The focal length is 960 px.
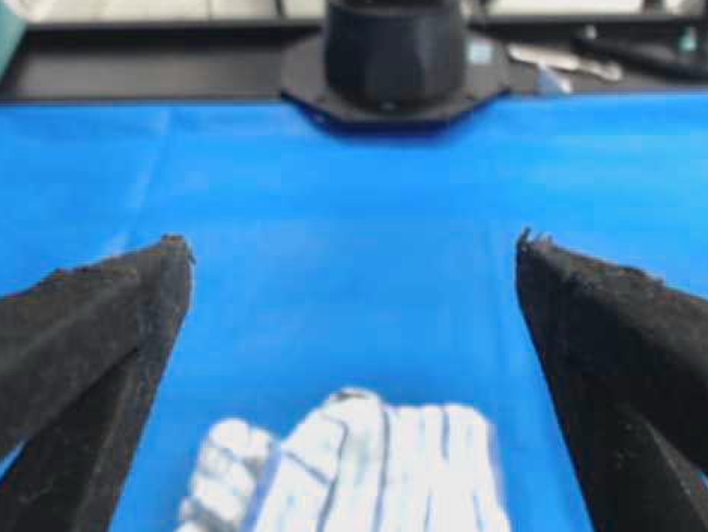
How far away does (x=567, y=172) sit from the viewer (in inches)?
29.04

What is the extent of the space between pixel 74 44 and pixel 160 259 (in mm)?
904

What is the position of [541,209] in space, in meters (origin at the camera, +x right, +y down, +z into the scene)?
(0.136, -0.041, 0.694)

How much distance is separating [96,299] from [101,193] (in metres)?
0.635

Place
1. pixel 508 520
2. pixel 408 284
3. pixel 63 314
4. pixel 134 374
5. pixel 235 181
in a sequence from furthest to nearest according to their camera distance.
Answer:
1. pixel 235 181
2. pixel 408 284
3. pixel 508 520
4. pixel 134 374
5. pixel 63 314

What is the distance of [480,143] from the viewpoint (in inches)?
30.63

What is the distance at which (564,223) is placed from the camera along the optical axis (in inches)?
26.76

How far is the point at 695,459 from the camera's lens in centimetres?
10.1

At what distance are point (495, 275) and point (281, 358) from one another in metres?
0.156

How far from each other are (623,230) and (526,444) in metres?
0.225

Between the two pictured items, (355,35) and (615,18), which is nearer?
(355,35)

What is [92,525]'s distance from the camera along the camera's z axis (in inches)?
4.97

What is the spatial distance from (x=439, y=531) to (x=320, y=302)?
0.207 metres

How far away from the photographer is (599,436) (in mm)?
135

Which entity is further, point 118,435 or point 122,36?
point 122,36

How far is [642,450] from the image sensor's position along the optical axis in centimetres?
13.3

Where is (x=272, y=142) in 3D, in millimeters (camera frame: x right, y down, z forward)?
(-67, -103, 792)

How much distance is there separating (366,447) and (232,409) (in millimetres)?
95

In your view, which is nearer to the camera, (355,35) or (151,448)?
(151,448)

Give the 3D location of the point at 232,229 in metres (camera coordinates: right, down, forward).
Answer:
(-0.087, -0.026, 0.684)

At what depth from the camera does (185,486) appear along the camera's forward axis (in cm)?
48.8

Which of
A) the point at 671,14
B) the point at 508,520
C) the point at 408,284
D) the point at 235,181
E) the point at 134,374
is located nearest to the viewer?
the point at 134,374

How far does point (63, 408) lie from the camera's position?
0.113 meters
